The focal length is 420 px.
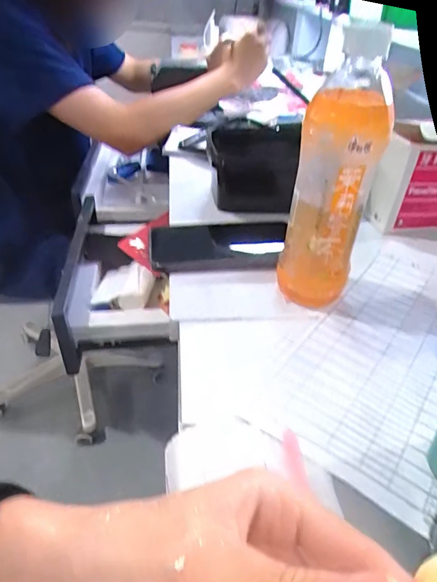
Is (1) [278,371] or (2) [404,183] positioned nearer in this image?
(1) [278,371]

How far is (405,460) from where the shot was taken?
262 mm

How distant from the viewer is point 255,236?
0.52 metres

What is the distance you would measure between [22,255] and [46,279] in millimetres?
71

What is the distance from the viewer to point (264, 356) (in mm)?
326

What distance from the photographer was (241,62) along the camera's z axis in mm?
810

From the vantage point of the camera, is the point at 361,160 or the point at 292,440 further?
the point at 361,160

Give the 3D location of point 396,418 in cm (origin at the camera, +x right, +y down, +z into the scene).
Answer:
(12.4, 8.9, 29.0)

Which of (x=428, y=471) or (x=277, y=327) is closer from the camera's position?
(x=428, y=471)

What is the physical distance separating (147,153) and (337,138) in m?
0.78

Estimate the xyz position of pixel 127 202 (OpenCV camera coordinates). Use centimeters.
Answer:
(-18.3, -17.9, 84.2)

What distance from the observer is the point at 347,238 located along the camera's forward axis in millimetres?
345

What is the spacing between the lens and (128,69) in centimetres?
107.9

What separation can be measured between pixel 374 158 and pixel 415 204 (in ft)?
0.71

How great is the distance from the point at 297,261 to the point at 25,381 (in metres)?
1.13

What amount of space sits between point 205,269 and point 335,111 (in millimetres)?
196

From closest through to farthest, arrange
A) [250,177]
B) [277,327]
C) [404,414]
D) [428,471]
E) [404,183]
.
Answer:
[428,471] → [404,414] → [277,327] → [404,183] → [250,177]

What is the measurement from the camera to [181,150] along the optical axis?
0.67m

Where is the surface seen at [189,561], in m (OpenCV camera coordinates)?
(-0.008, 0.074, 0.114)

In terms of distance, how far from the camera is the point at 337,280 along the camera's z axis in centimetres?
36.8

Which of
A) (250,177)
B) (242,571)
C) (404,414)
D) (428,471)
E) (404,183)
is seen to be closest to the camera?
(242,571)

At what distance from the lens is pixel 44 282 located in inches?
37.38

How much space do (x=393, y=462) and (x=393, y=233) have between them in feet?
1.05
